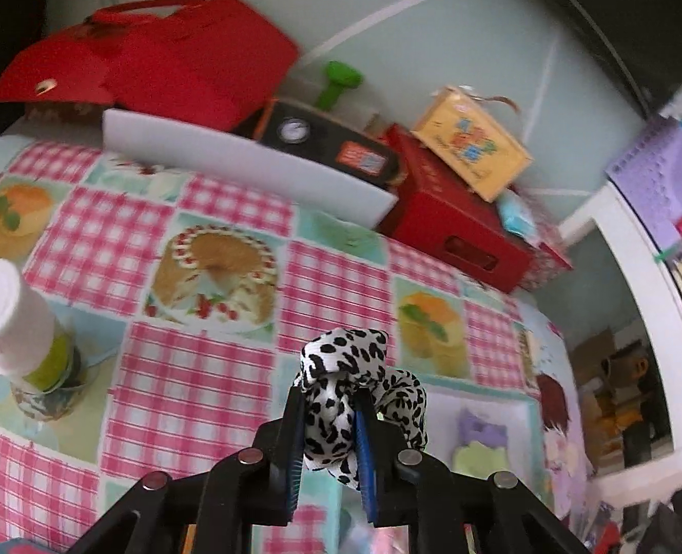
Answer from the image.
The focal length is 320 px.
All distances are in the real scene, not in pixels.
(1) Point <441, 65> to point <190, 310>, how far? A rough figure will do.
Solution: 61 cm
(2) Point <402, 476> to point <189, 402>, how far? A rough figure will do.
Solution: 18 cm
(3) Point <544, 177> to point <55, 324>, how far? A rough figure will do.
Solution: 93 cm
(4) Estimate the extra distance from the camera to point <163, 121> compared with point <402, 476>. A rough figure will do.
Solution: 23 cm
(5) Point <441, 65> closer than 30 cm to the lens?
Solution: No
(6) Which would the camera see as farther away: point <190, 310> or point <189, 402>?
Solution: Point <190, 310>
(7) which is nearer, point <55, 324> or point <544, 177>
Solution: Point <55, 324>
